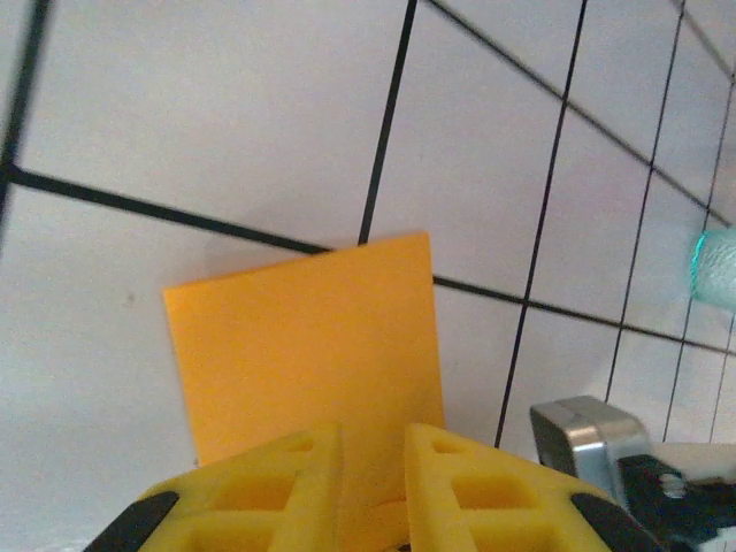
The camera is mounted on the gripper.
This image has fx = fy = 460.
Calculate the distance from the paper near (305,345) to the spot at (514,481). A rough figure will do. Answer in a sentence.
The distance from the paper near (305,345) to the spot at (514,481) is 9 centimetres.
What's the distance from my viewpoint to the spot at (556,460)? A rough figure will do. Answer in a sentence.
The spot at (556,460) is at a depth of 15 centimetres.
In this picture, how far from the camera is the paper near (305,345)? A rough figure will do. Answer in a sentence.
Along the camera's viewing axis, the paper near (305,345) is 15 centimetres out.
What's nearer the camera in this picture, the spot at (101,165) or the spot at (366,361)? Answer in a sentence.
Of the spot at (101,165) and the spot at (366,361), the one in front from the camera's view is the spot at (101,165).
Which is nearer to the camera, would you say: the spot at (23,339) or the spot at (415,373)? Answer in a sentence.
In the comparison between the spot at (23,339) and the spot at (415,373), the closer to the camera is the spot at (23,339).
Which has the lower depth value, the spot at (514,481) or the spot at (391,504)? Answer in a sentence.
In this photo, of the spot at (514,481) and the spot at (391,504), the one closer to the camera is the spot at (514,481).
